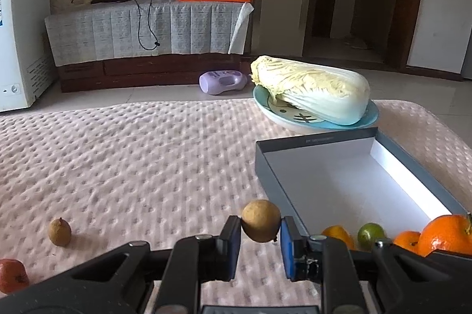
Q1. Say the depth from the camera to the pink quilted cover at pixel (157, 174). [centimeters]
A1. I'd estimate 33.7 centimeters.

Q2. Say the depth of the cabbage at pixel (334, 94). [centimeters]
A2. I'd estimate 42.2 centimeters.

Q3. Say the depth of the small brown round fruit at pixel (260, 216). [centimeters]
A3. I'd estimate 15.1 centimeters.

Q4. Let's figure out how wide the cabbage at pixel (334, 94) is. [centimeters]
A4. I'd estimate 7.2 centimeters.

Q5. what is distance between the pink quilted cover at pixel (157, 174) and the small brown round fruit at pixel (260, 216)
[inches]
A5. My estimate is 8.7 inches.

